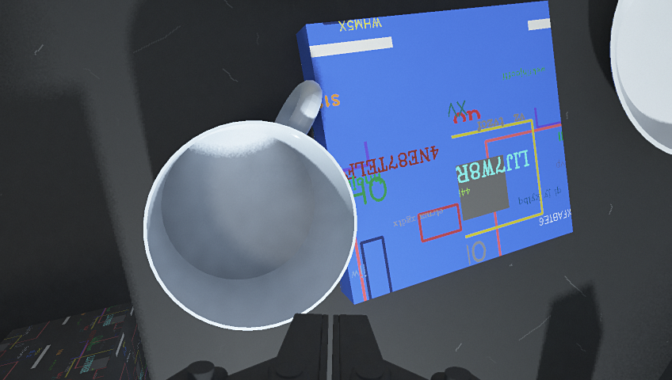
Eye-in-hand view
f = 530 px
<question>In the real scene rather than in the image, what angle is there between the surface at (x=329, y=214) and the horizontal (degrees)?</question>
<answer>89 degrees</answer>
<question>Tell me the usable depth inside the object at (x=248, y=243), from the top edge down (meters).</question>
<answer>0.074 m</answer>
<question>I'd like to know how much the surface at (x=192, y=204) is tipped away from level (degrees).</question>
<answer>0 degrees</answer>
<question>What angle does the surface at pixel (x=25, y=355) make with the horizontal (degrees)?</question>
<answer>90 degrees</answer>
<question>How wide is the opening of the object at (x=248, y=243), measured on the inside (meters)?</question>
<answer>0.086 m</answer>
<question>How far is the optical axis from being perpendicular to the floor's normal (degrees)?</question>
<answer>74 degrees</answer>
